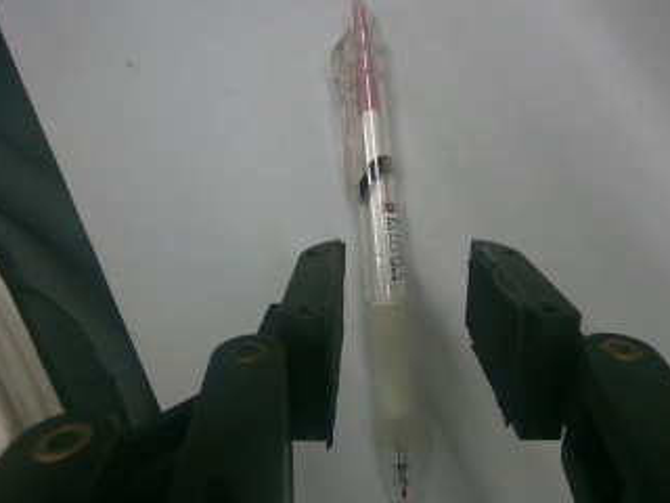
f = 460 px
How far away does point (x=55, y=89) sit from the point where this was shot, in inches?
6.6in.
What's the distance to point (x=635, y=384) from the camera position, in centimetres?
5.8cm.
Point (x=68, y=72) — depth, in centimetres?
16.8cm.
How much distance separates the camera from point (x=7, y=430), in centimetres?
15.5cm.
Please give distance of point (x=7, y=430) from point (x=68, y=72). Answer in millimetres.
124mm.
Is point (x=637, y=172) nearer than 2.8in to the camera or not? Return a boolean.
False
